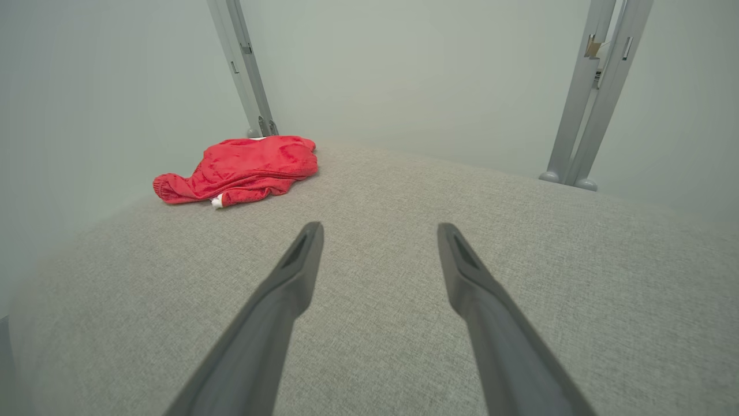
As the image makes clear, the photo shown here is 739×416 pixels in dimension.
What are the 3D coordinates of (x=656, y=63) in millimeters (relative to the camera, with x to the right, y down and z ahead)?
(463, -233, 431)

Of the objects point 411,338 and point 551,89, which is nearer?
point 411,338

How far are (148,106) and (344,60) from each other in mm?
559

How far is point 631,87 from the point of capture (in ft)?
1.53

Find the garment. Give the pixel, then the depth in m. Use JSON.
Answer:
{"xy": [239, 168], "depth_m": 0.401}

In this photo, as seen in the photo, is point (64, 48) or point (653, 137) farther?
point (64, 48)

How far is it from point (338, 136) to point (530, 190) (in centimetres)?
72.0

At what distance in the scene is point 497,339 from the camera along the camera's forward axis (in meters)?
0.07

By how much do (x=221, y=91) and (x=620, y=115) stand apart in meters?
1.05

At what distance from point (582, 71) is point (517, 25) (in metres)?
0.15

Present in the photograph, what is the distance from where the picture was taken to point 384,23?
672 mm

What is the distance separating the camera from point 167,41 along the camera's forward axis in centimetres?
76.4

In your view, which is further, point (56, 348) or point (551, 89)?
point (551, 89)

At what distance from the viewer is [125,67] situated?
0.71 m

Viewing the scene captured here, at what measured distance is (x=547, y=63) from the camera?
1.714 feet

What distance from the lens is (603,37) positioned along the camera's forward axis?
45.7 centimetres

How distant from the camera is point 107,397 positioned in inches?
8.09

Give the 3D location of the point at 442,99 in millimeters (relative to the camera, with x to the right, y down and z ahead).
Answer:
(178, -262, 681)
